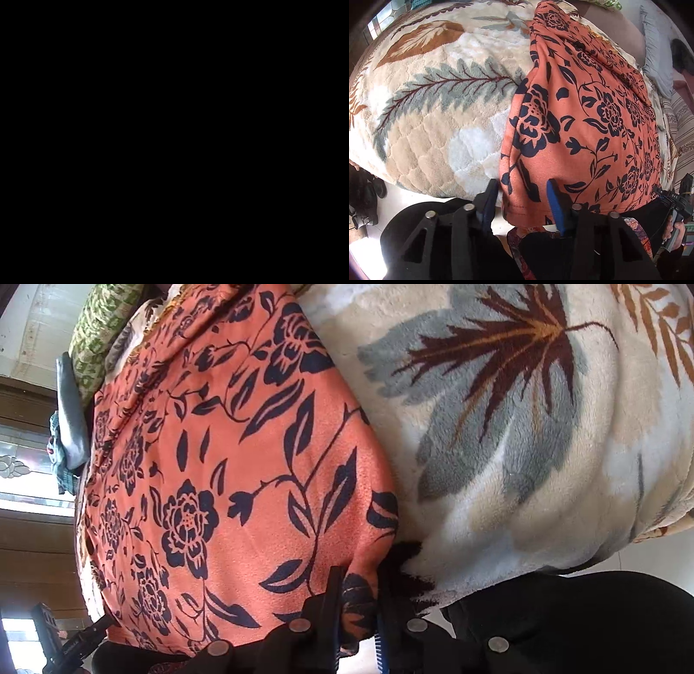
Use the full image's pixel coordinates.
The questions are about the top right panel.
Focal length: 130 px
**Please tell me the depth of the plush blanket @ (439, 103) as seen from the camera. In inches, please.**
approx. 4.4 inches

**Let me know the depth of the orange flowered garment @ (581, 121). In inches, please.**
approx. 5.7 inches

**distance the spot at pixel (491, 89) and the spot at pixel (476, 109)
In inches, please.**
approx. 1.1 inches

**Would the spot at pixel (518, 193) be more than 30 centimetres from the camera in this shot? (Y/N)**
N

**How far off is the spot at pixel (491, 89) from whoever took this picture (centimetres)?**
approx. 12.7 centimetres

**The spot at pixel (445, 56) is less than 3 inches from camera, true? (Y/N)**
N

